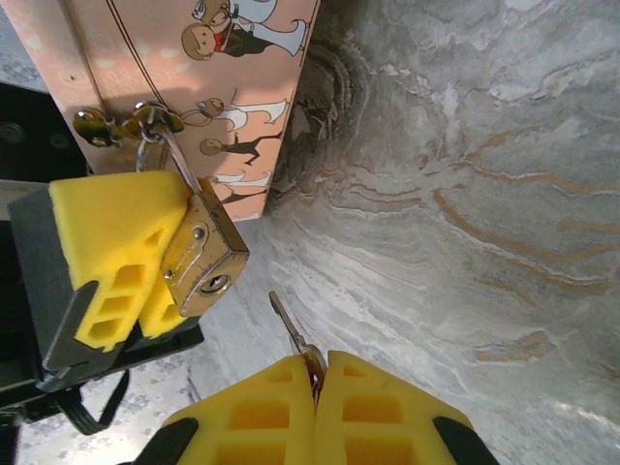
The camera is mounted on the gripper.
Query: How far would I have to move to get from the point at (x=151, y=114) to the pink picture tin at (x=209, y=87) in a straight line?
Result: About 22 mm.
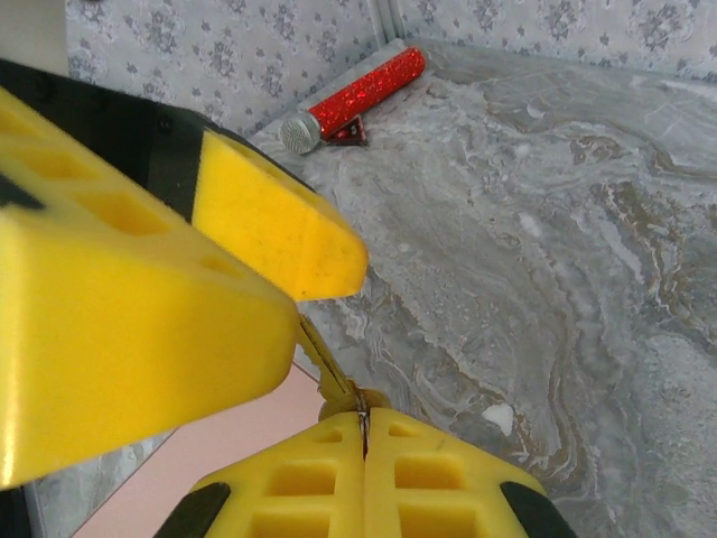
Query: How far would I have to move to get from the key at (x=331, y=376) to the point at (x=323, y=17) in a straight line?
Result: About 713 mm.
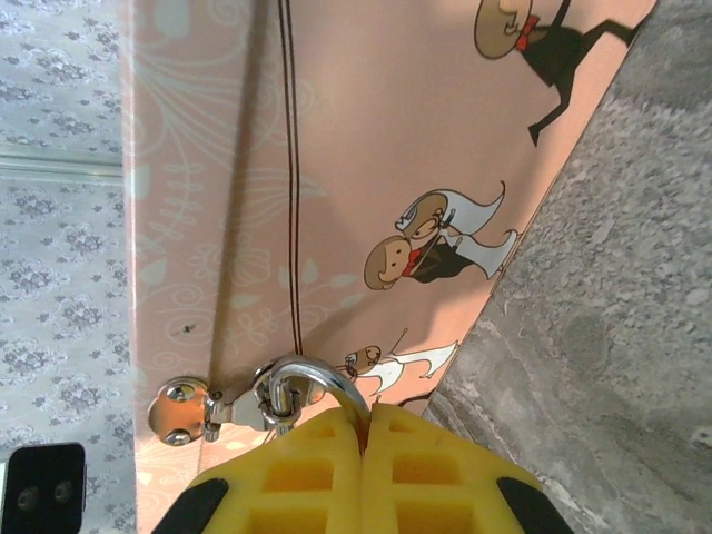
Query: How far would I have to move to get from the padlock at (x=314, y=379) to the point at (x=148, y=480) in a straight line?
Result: About 51 mm.
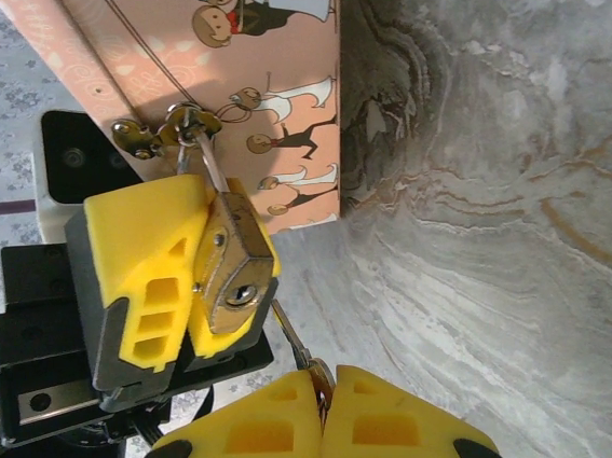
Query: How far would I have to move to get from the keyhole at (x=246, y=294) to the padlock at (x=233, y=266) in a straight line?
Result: About 10 mm.
